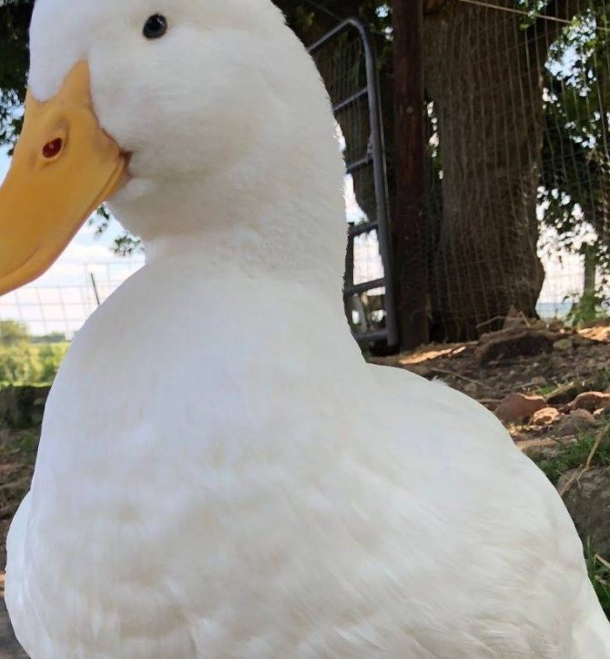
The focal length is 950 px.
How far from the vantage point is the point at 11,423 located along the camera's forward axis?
685cm

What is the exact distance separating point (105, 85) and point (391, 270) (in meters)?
4.39

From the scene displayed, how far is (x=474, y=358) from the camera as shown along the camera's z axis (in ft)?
14.9

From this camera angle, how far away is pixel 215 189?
1.24m

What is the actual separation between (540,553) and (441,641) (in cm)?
24

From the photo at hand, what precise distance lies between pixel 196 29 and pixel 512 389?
2.93 meters

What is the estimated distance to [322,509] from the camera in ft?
3.55

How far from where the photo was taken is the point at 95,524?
3.61ft

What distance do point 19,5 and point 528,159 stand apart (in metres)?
4.73

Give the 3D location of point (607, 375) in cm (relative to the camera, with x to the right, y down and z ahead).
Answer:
(113, 17, 358)

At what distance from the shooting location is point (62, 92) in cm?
120

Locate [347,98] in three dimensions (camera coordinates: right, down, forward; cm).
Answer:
(28, -153, 641)

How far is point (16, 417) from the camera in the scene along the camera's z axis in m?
6.85

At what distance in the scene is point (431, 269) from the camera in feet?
20.9

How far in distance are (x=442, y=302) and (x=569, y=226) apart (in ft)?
4.84

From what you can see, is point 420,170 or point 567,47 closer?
point 420,170

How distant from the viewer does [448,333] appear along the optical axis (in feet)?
19.3

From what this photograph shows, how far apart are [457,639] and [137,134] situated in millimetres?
728

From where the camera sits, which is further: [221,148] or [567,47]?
[567,47]

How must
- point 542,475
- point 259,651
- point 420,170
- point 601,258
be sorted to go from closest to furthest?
point 259,651 → point 542,475 → point 420,170 → point 601,258

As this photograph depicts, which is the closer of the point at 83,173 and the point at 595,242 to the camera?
the point at 83,173

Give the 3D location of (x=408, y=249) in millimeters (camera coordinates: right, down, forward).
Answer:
(567, -438, 5273)

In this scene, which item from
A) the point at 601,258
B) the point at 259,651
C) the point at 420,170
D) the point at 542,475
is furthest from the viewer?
the point at 601,258
